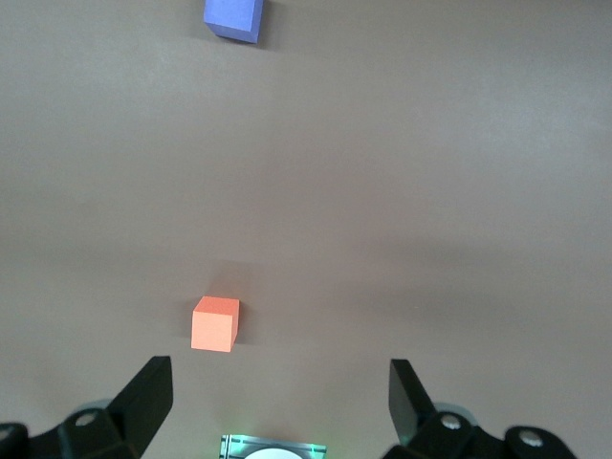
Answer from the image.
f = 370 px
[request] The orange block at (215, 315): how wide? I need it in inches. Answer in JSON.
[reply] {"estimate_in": 2.7}
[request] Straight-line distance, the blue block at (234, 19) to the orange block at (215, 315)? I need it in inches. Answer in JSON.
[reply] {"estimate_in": 16.0}
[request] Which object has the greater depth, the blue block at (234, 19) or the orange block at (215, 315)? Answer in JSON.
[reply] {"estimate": "orange block"}
